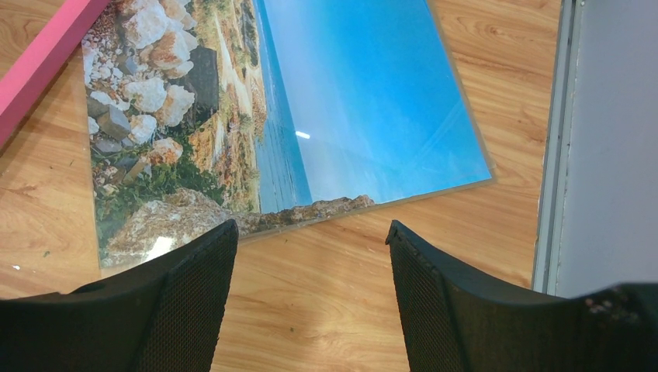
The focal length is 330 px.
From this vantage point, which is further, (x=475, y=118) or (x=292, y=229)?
(x=475, y=118)

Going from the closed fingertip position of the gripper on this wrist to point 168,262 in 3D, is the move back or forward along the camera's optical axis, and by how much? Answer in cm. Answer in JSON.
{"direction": "back", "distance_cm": 5.3}

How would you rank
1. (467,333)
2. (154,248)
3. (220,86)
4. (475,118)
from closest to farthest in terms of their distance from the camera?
(467,333) → (154,248) → (220,86) → (475,118)

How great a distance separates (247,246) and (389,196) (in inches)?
5.92

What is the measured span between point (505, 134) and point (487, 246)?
132mm

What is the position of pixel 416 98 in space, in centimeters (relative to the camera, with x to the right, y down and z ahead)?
(10.2, -9.8, 37.8)

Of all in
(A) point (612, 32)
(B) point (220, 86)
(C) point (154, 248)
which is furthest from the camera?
(A) point (612, 32)

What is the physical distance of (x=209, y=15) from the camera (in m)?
0.376

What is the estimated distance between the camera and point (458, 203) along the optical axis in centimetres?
35.5

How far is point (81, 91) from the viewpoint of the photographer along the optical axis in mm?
343

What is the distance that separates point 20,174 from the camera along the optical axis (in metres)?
0.317

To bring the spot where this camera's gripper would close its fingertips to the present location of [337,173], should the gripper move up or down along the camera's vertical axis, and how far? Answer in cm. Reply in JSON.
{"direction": "up", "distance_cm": 3.0}

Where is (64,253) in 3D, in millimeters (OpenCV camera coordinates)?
(-240, 64, 303)

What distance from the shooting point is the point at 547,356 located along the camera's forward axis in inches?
1.88

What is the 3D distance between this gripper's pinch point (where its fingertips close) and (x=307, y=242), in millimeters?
185

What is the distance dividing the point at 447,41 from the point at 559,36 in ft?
0.535

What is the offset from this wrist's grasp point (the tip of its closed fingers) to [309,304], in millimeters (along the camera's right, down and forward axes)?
(-9, 94, 165)

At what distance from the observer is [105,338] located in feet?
0.202

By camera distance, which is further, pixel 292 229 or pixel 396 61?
pixel 396 61

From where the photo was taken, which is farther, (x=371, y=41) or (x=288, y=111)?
(x=371, y=41)

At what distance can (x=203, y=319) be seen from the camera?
0.356 feet

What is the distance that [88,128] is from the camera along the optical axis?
13.15 inches

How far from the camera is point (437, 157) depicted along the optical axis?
363 millimetres

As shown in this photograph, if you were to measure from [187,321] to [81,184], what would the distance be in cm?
29.8

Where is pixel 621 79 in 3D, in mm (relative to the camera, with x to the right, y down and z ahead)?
(343, -122, 384)

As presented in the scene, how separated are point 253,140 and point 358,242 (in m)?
0.150

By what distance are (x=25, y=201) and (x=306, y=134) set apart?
10.80 inches
